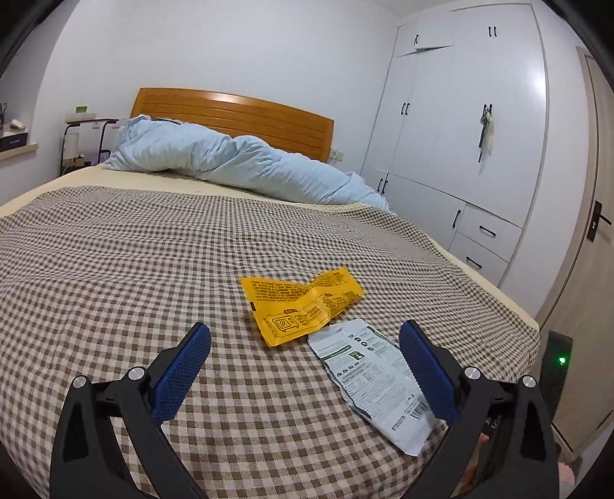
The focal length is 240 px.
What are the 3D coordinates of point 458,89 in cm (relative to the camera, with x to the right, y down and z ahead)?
(112.1, -122.1, 109.6)

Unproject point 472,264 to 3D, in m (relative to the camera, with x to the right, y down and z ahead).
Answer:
(1.005, 0.039, 1.141)

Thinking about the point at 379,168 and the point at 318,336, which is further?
the point at 379,168

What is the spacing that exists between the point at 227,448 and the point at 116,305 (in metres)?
0.187

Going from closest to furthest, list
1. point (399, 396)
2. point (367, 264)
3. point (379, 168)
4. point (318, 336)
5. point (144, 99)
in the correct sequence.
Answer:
point (399, 396)
point (318, 336)
point (367, 264)
point (144, 99)
point (379, 168)

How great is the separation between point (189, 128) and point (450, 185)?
158.6 centimetres

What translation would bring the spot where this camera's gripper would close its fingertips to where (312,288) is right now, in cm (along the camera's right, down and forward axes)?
(1.1, 0.4, 17.1)

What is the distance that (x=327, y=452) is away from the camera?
0.132 meters

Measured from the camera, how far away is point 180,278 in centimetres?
28.9

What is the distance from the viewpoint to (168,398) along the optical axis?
6.5 cm

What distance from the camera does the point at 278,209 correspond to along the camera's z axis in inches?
28.98

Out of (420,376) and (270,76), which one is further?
(270,76)

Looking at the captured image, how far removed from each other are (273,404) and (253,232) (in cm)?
38.4

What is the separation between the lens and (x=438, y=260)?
694 mm

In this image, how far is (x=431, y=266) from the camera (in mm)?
600

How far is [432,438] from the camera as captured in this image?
0.480 feet

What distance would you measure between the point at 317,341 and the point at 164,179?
3.218ft

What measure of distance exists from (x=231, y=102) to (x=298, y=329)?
6.445 feet

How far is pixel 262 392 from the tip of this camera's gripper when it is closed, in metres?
0.094

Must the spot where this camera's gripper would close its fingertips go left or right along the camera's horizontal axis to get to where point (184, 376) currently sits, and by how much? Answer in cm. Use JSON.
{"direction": "left", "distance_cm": 5.0}

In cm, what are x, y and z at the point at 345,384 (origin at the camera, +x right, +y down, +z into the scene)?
(3.9, 11.8, 19.5)

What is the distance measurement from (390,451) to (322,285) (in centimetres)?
23.1

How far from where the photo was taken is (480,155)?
1029 mm

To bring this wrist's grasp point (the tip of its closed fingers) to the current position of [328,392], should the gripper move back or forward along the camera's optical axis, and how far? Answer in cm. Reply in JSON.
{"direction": "forward", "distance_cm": 5.7}

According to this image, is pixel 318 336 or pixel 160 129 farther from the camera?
pixel 160 129

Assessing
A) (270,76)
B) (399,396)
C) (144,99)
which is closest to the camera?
(399,396)

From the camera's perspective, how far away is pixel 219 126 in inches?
63.35
